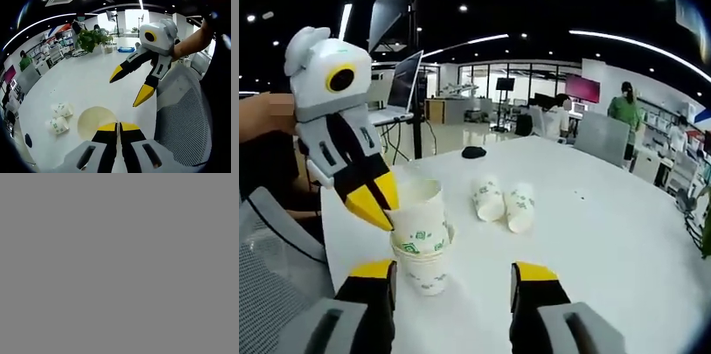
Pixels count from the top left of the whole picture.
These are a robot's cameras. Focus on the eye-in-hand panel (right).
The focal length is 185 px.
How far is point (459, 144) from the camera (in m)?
3.380
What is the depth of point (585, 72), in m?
3.270
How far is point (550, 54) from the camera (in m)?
3.901
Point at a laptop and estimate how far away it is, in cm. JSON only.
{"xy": [400, 83], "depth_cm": 70.5}
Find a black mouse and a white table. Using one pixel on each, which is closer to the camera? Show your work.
Black mouse: at (472, 153), depth ≈ 68.3 cm
White table: at (591, 248), depth ≈ 27.1 cm
Depths: 27.1 < 68.3
Answer: white table
